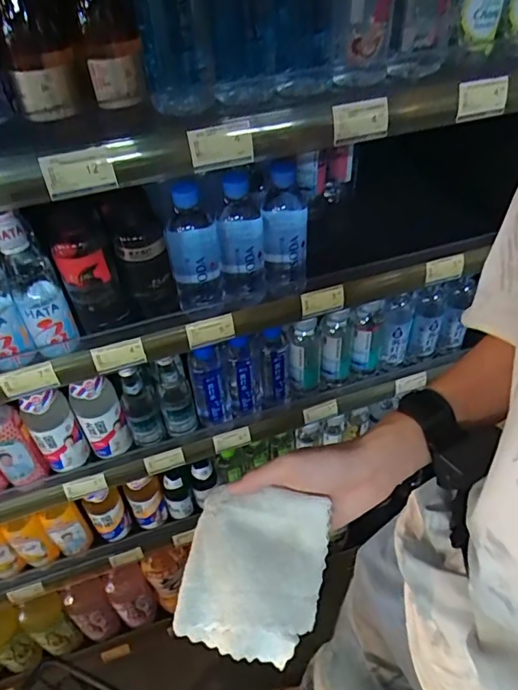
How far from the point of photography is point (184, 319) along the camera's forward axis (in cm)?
65.3

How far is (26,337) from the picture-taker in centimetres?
63.1

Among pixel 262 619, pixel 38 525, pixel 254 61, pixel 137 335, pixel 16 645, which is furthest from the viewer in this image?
pixel 16 645

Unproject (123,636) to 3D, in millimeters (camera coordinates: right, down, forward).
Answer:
(-332, 713, 1201)

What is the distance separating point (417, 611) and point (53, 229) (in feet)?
1.92

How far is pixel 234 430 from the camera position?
0.86m

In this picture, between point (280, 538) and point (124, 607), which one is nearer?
point (280, 538)

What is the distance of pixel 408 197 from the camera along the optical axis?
30.19 inches

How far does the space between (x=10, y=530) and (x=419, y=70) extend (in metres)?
0.95

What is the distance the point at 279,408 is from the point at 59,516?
1.452 ft

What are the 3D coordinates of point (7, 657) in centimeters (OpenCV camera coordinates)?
(-55.7, 69.4, 109.0)

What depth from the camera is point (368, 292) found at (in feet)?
2.40

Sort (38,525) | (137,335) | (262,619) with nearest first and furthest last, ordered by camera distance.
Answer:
(262,619) → (137,335) → (38,525)

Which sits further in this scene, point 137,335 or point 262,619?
point 137,335

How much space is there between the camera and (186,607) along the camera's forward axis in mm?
409

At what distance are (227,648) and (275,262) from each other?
18.99 inches

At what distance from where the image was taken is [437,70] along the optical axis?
549 millimetres

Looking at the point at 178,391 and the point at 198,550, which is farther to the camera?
the point at 178,391

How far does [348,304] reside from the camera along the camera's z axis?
72.6 centimetres

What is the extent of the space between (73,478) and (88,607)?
458 millimetres

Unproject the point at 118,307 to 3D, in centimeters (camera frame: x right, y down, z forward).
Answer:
(-18.3, -4.9, 63.9)

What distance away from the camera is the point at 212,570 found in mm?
423

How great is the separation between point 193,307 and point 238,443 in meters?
0.31
